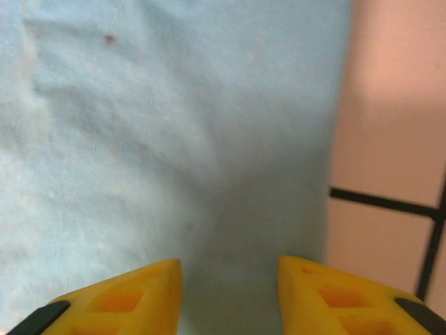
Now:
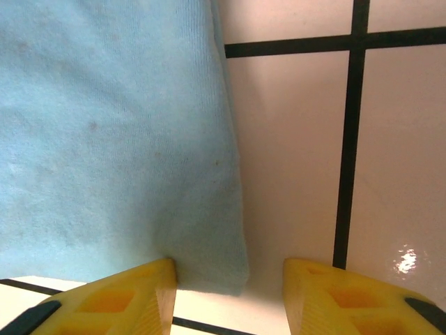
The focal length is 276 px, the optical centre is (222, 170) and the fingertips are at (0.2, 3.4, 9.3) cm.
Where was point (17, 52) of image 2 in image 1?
[138, 152]
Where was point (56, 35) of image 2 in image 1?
[175, 146]
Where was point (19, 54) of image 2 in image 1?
[139, 154]
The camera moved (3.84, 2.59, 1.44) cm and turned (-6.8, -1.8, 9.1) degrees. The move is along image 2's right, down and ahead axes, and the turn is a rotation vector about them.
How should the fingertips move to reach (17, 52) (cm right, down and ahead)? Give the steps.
Match in image 1: (138, 152)
Lens distortion: small
With the camera's turn undone = (138, 152) rotated by (6.8, 1.8, -9.1) degrees = (142, 132)
Disparity in x = 142 - 17 = 125 px
Pixels from centre = 142 - 222 = -80 px
Depth = (focal length * move right - pixels from centre * move ahead) / disparity = (276 * 3.84 - (-80) * 1.44) / 125 = (1059.84 - (-115.2)) / 125 = 1175.04 / 125 = 9.4 cm
Right of the camera = (x - centre x) * depth / focal length = (17 - 222) * 9.4 / 276 = -7.0 cm
Down from the camera = (y - centre y) * depth / focal length = (52 - 170) * 9.4 / 276 = -4.0 cm
From the fingertips = (right, down, depth) - fingertips = (-7.0, -4.0, 9.4) - (0.2, 3.4, 9.3) = (-7.2, -7.4, 0.1) cm
Would the fingertips close on that exact spot? no
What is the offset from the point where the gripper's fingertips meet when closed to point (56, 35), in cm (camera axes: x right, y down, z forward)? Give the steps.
Match in image 1: (175, 146)
Lens distortion: small
With the camera's turn undone = (175, 146) rotated by (6.8, 1.8, -9.1) degrees = (177, 120)
Disparity in x = 177 - 56 = 121 px
Pixels from centre = 177 - 222 = -45 px
Depth = (focal length * move right - pixels from centre * move ahead) / disparity = (276 * 3.84 - (-45) * 1.44) / 121 = (1059.84 - (-64.8)) / 121 = 1124.64 / 121 = 9.3 cm
Right of the camera = (x - centre x) * depth / focal length = (56 - 222) * 9.3 / 276 = -5.6 cm
Down from the camera = (y - centre y) * depth / focal length = (35 - 170) * 9.3 / 276 = -4.5 cm
From the fingertips = (right, down, depth) - fingertips = (-5.6, -4.5, 9.3) - (0.2, 3.4, 9.3) = (-5.8, -7.9, 0.0) cm
Would the fingertips close on that exact spot? no
